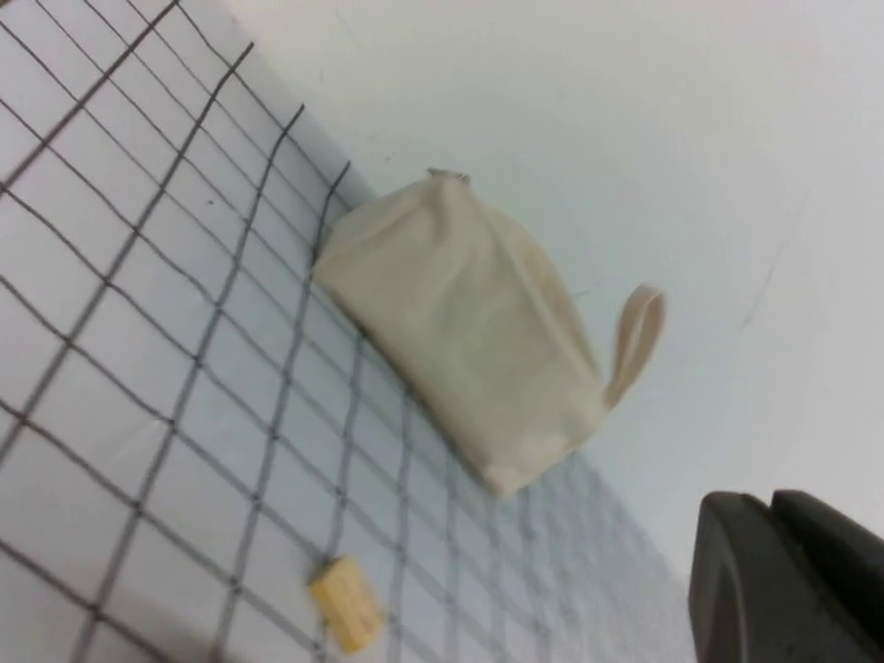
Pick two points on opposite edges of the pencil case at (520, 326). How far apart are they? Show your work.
Actual size ≈ 19.1 cm
Opposite edges: (404, 187), (602, 423)
Size in the image = sqrt((602 - 404)^2 + (423 - 187)^2) = 308 px
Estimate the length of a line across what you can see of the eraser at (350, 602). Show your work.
Actual size ≈ 2.4 cm
Opposite edges: (323, 617), (371, 592)
Size in the image = sqrt((371 - 323)^2 + (617 - 592)^2) = 54 px
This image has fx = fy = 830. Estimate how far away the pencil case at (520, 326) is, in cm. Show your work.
Depth = focal length * actual size / size in the image = 830 * 19.1 / 308 = 51.5 cm
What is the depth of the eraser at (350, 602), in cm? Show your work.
Depth = focal length * actual size / size in the image = 830 * 2.4 / 54 = 36.9 cm
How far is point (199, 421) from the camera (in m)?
0.337
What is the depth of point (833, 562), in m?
0.091
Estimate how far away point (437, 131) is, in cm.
59.9
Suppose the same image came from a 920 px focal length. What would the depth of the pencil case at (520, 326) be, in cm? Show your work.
Depth = focal length * actual size / size in the image = 920 * 19.1 / 308 = 57.1 cm
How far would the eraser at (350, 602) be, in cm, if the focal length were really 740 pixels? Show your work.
Depth = focal length * actual size / size in the image = 740 * 2.4 / 54 = 32.9 cm
